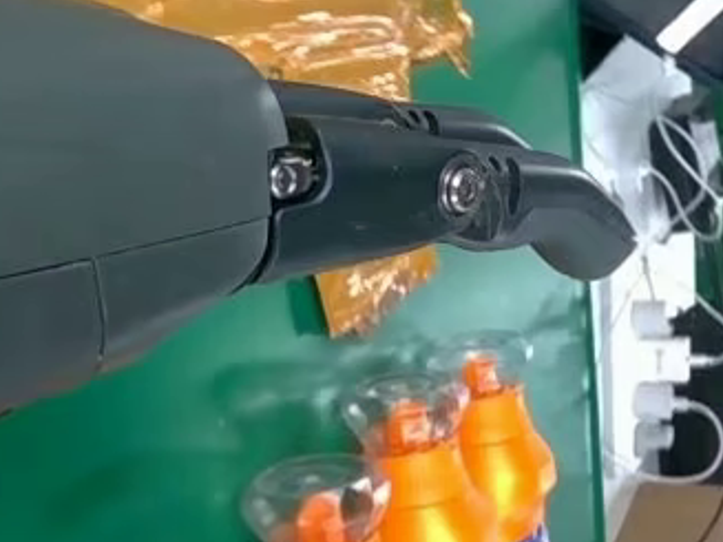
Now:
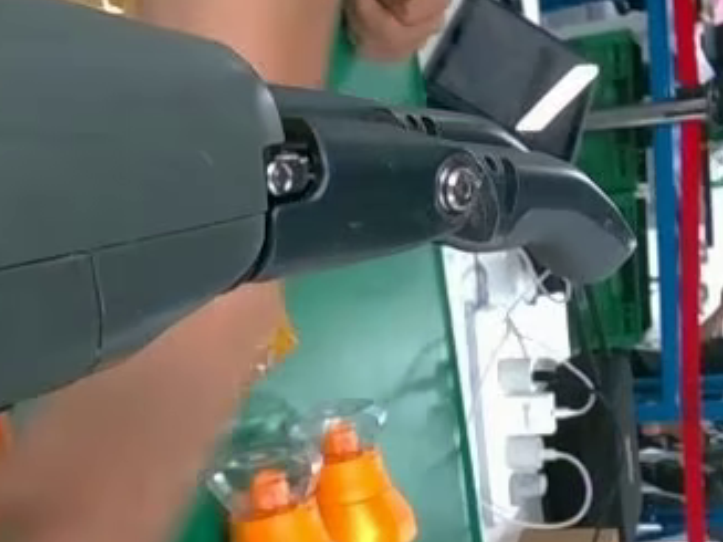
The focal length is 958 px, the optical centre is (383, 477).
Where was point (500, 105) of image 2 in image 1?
[652, 15]
